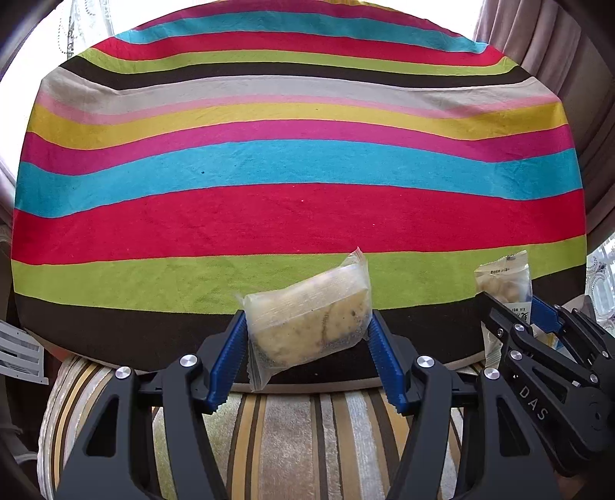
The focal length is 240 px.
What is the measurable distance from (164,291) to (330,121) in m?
0.246

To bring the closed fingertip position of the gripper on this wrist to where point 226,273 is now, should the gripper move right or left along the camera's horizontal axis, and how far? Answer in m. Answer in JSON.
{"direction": "left", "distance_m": 0.057}

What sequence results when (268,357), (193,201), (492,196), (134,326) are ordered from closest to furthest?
(268,357), (134,326), (193,201), (492,196)

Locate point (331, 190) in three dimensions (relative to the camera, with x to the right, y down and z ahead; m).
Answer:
(0.019, -0.055, 0.196)

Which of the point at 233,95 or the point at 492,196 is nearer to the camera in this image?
the point at 492,196

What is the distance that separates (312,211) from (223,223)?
0.071 meters

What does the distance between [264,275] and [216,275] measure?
3.4 cm

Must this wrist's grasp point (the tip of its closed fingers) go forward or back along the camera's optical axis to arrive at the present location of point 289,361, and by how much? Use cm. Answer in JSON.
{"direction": "back", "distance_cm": 2.5}

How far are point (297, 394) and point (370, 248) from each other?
0.115 metres

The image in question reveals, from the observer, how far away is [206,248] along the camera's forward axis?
0.546 feet

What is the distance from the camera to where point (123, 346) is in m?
0.128

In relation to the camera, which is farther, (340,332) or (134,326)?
(134,326)

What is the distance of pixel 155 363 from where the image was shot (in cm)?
12.6

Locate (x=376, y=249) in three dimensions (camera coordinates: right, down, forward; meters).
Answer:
(0.051, -0.005, 0.174)

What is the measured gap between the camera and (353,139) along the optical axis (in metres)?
0.233

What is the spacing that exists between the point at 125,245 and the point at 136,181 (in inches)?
3.14

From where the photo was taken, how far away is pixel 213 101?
0.833 feet

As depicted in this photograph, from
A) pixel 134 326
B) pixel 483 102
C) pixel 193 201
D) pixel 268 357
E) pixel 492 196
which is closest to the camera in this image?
pixel 268 357

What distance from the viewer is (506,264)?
0.128 metres

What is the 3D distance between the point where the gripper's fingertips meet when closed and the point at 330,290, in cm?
2.6

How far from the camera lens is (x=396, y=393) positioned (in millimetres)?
66

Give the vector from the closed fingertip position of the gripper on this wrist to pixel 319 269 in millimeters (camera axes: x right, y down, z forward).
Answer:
(8, -26, 33)

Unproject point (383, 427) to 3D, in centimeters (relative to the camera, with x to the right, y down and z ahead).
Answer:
(4.2, 9.6, 10.3)

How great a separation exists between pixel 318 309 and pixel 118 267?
17.3cm

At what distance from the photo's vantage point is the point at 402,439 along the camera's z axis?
9.3cm

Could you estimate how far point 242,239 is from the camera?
17.1cm

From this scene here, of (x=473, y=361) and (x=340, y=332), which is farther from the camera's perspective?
(x=473, y=361)
